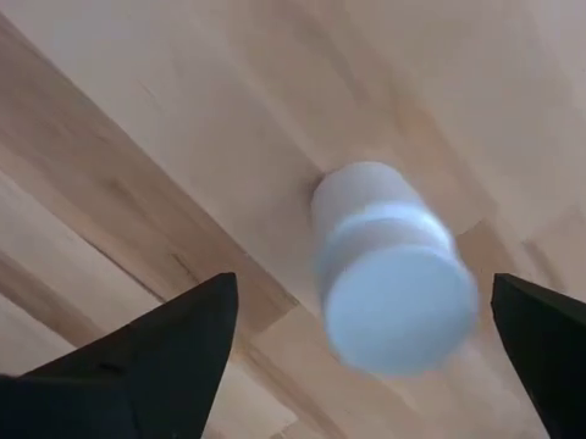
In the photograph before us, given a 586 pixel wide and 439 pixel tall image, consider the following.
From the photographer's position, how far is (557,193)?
14.9 centimetres

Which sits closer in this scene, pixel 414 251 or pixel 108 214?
pixel 414 251

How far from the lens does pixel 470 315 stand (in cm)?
8.9

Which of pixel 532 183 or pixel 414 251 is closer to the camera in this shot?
pixel 414 251

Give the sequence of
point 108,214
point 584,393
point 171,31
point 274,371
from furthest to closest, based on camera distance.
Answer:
point 274,371
point 108,214
point 171,31
point 584,393

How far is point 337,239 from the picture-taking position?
0.102 m

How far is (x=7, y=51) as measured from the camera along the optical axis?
0.140 metres

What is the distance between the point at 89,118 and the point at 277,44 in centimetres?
7.2

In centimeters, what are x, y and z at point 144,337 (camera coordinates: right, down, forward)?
(-2.6, 2.1, 7.2)

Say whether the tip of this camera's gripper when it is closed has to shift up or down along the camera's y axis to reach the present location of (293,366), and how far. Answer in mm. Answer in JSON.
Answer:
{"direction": "down", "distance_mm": 49}

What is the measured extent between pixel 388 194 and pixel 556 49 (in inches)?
3.38

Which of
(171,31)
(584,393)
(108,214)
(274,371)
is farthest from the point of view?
(274,371)

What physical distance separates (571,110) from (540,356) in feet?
0.344

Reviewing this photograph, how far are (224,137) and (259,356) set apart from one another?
99 millimetres

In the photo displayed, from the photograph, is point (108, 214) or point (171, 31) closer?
point (171, 31)

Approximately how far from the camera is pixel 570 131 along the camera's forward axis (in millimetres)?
141

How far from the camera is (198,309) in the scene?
0.277 feet

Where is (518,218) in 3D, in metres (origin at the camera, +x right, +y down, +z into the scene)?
(0.093, 0.000, 0.154)

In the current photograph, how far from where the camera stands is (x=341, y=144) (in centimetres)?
14.6

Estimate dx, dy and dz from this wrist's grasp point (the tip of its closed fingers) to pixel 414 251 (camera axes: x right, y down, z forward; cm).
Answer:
(0.6, -1.2, -2.3)

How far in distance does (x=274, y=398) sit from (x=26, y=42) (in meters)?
0.172

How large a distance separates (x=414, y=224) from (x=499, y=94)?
3.01 inches

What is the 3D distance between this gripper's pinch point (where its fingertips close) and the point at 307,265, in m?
0.058

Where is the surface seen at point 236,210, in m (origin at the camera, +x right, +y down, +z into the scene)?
(-0.022, -0.004, 0.157)

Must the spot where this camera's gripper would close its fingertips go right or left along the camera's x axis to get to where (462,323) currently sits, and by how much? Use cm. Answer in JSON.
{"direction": "right", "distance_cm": 1.9}

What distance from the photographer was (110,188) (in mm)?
156

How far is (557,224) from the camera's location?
0.154 meters
